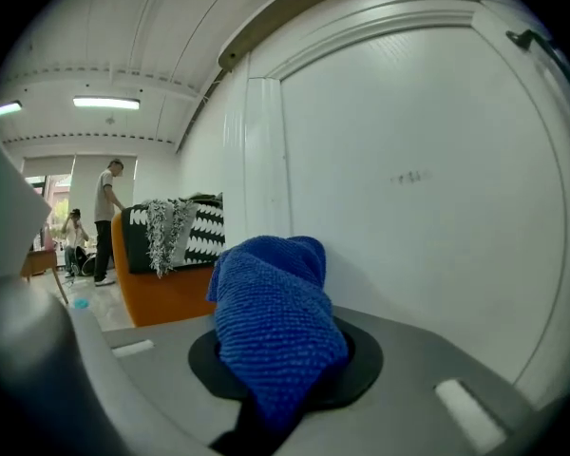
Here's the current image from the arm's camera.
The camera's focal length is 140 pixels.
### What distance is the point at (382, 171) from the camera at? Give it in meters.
About 0.065 m

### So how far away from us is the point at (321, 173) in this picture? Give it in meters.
About 0.088 m

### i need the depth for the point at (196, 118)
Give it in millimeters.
About 2061 mm

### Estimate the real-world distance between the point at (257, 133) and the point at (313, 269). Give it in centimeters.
About 13.0 cm

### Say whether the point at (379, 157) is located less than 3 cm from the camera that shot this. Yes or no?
No

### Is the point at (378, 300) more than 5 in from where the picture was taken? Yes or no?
No

